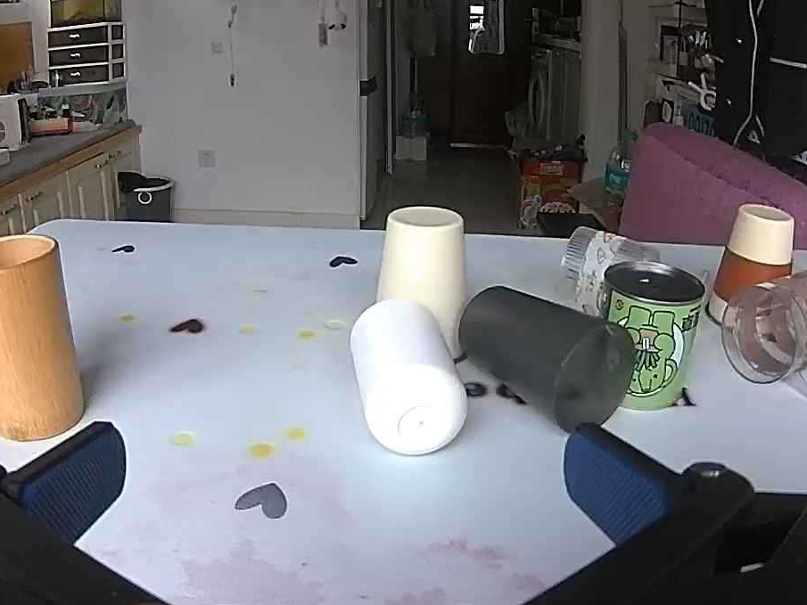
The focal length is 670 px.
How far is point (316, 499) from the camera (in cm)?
34.6
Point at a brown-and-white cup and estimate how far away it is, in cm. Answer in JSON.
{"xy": [757, 257], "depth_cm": 48.5}
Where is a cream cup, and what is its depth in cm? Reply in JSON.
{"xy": [425, 265], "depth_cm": 45.8}
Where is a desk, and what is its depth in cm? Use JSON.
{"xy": [258, 514], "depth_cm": 33.3}
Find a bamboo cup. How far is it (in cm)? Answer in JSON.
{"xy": [16, 335], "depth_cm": 35.8}
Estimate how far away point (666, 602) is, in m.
0.058
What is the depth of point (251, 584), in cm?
28.6
